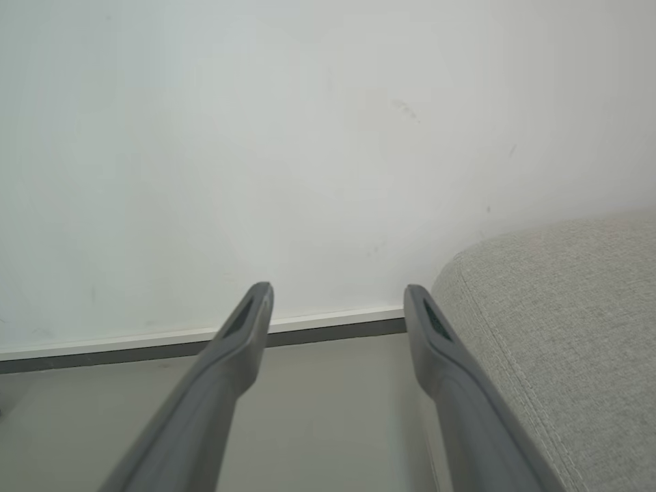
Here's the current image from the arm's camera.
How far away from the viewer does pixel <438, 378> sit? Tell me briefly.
3.0 inches, roughly.
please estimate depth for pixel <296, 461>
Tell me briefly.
Estimated at 19.4 inches.
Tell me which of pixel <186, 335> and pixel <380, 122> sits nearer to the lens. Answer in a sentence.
The closer one is pixel <380, 122>.
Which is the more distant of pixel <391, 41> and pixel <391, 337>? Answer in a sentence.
I'd go with pixel <391, 337>.
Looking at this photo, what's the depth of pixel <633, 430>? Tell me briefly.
Maybe 5.7 inches.
